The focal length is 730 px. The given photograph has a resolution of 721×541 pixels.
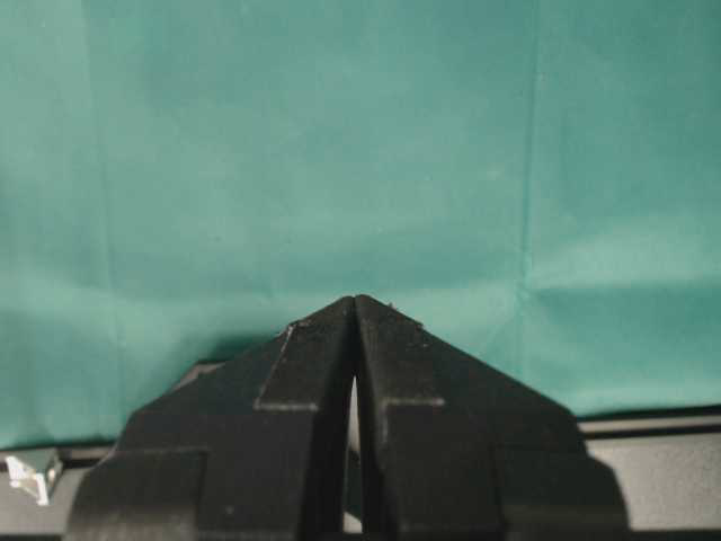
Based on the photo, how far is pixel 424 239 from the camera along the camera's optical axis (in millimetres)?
381

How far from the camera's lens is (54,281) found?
381 mm

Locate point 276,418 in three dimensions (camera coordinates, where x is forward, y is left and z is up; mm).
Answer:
(83, 9, -16)

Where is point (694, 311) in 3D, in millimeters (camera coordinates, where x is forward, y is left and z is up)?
(404, -187, -17)

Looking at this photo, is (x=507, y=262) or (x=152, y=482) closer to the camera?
(x=152, y=482)

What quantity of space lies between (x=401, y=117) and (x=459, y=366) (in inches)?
10.92

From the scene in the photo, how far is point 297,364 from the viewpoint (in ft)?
0.34

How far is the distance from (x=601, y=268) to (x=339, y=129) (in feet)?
0.52

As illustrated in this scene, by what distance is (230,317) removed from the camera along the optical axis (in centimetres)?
38.7

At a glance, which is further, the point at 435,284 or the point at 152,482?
the point at 435,284

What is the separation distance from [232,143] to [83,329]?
0.13 m

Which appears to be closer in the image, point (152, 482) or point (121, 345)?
point (152, 482)

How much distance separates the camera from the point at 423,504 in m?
0.07

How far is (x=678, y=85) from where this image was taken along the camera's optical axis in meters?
0.36

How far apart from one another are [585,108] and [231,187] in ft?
0.59

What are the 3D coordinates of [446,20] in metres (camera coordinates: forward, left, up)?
(0.350, -0.043, 0.125)

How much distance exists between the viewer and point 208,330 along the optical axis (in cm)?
38.9

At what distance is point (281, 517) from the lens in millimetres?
71

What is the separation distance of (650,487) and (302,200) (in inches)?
10.53

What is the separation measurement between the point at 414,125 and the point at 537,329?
0.13 m

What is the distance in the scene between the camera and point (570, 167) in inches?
14.75
